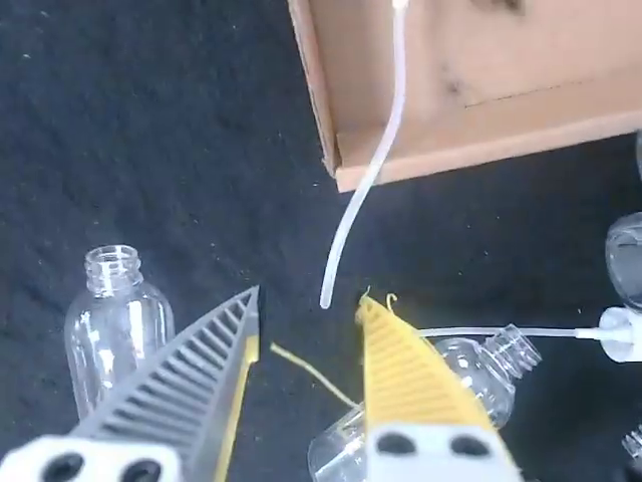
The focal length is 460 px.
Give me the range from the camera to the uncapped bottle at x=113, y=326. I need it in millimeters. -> 172 mm
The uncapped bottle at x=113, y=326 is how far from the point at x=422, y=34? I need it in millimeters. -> 156 mm
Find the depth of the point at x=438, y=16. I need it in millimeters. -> 160 mm
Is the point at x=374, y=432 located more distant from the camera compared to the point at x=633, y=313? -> nope
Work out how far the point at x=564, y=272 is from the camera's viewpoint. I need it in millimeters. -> 194 mm
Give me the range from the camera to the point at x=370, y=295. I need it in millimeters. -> 201 mm
